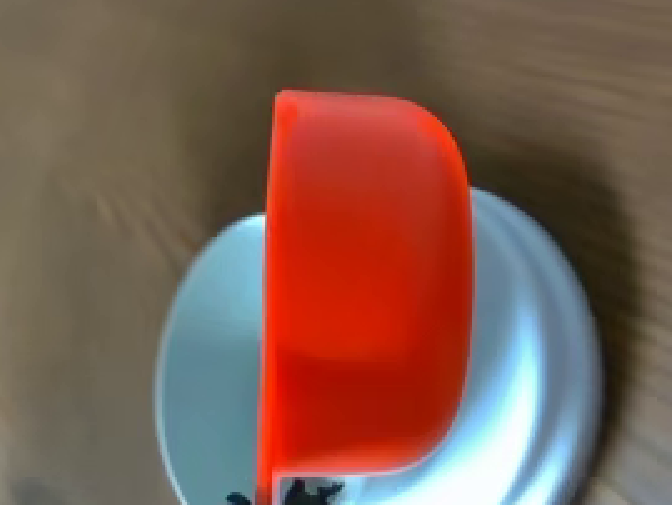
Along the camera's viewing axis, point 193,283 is thirty-two centimetres out.
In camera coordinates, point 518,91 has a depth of thirty-three centimetres.
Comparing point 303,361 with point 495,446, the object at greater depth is point 495,446.
